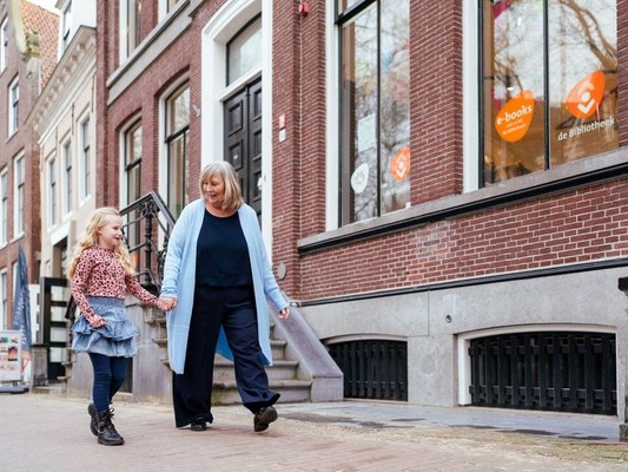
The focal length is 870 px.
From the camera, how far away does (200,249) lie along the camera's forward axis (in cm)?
563

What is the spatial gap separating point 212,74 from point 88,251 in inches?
311

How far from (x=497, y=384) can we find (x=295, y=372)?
233 centimetres

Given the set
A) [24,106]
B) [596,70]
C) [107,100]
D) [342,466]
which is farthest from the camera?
[24,106]

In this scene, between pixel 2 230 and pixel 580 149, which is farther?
pixel 2 230

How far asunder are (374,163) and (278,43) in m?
2.39

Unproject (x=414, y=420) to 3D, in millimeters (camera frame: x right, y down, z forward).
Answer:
(753, 1387, 6575)

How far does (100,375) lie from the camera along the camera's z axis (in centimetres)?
552

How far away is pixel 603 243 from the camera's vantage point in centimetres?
649

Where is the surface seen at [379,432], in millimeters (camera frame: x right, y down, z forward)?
(433, 1288, 5740)

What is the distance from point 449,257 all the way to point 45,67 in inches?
803

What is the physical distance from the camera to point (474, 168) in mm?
8102

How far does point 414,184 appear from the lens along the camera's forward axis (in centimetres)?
863

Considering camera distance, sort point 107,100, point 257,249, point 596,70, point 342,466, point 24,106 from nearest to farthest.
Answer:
1. point 342,466
2. point 257,249
3. point 596,70
4. point 107,100
5. point 24,106

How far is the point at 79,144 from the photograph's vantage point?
809 inches

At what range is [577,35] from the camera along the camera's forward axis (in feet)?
23.8

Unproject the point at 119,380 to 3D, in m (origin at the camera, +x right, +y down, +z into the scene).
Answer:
(-1.26, 0.94, 5.68)

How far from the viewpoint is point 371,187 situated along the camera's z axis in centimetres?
972

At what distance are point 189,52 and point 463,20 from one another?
6.69 metres

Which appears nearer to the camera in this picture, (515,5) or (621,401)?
(621,401)

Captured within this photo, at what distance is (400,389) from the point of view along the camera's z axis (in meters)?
8.66

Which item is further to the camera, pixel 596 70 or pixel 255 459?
pixel 596 70

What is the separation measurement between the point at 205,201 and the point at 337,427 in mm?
1810
